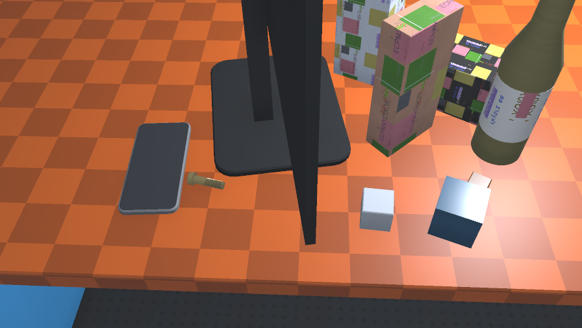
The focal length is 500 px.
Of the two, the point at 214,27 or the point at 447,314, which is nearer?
the point at 214,27

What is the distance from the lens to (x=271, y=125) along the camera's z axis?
650 millimetres

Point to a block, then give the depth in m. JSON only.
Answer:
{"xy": [377, 209], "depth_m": 0.531}

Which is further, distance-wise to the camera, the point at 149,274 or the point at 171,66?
the point at 171,66

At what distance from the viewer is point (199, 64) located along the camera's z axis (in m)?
0.751

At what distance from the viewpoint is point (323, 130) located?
64.2cm

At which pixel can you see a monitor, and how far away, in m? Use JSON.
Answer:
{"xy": [299, 87], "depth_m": 0.299}

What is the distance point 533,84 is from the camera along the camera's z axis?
0.515 m

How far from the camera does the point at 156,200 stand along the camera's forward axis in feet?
1.892

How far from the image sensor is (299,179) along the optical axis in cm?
36.7

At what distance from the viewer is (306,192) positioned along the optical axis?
0.334 meters

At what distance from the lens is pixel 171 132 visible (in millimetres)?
648

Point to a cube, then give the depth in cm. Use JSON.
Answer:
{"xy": [459, 211], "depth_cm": 51.0}

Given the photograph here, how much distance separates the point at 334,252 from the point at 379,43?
226 mm

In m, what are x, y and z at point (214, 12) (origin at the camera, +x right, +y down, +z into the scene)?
(-0.129, -0.253, 0.841)

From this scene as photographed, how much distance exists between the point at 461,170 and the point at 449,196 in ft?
0.314

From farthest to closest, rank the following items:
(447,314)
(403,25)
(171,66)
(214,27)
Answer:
(447,314) > (214,27) > (171,66) > (403,25)

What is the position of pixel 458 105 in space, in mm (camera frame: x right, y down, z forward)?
(217, -75, 650)

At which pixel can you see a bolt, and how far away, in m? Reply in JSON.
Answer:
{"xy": [204, 181], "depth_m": 0.589}

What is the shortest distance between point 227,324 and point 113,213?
72.4 centimetres

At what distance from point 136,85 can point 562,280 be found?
0.589m
